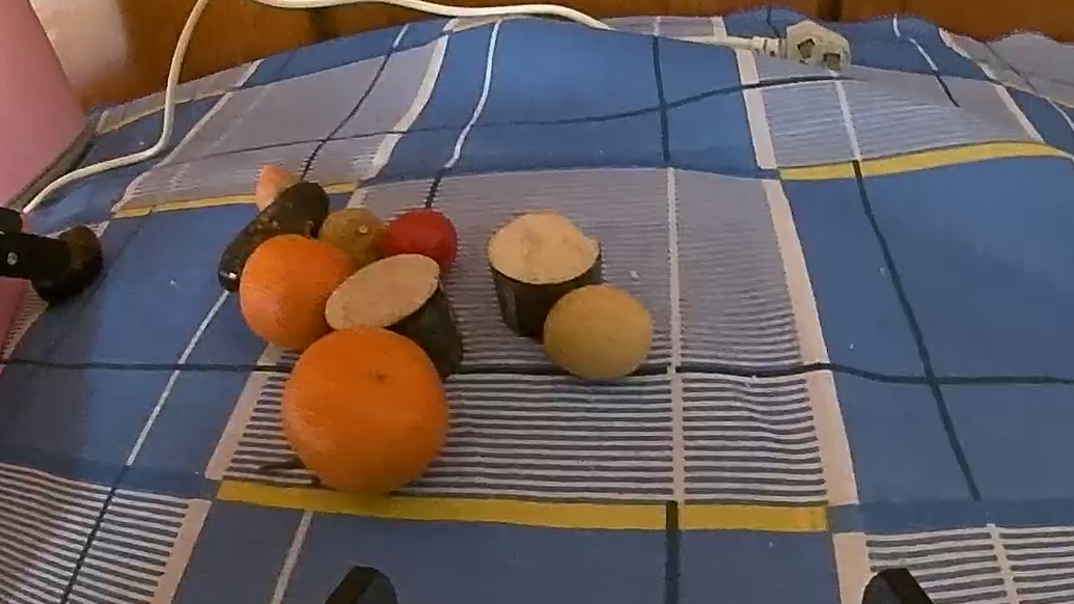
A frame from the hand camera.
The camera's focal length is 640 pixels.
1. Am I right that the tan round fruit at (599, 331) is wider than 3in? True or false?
False.
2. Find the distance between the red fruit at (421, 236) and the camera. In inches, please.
About 7.6in from the camera.
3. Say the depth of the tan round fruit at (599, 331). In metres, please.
0.164m from the camera.
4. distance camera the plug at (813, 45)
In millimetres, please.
Depth: 290mm.
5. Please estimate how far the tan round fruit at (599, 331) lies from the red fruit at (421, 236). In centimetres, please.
Around 7.5cm, point to point.
